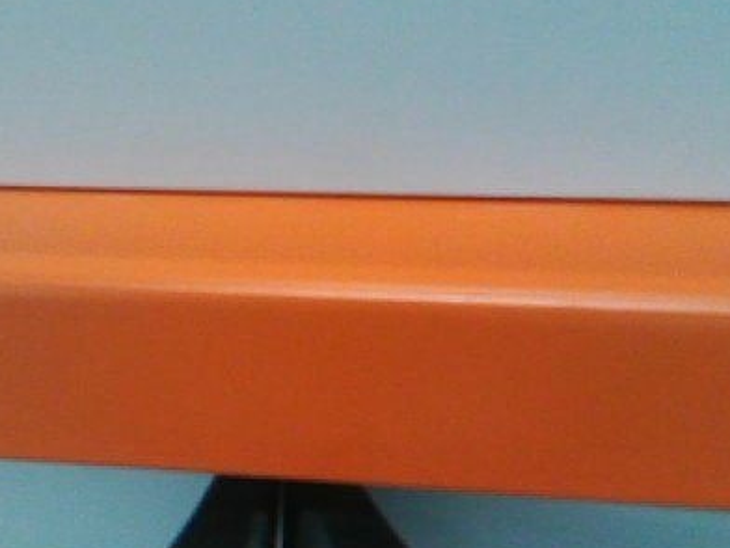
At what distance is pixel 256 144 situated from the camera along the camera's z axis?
0.095 meters

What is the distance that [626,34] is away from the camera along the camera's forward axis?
8.8cm

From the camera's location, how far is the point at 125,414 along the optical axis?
0.086 meters

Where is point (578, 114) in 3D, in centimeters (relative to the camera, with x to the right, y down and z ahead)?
(2.1, -1.5, 9.2)

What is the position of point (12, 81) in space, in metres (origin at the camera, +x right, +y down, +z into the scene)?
(-0.037, -0.020, 0.093)

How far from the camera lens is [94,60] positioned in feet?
0.302

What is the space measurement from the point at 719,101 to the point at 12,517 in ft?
0.392

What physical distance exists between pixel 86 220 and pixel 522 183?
0.045 metres

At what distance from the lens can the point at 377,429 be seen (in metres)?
0.085

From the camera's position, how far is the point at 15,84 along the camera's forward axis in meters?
0.093

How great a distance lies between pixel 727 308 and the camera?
0.263ft

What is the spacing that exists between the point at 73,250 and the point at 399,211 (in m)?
0.033

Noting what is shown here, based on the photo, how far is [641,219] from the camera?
0.306 feet

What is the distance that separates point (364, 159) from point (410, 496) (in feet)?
0.199

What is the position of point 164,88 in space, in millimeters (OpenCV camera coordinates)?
(-20, -19, 93)

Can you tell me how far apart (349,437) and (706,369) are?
3.1 centimetres

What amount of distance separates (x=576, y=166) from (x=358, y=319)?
1.15 inches

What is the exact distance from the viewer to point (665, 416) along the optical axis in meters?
0.083
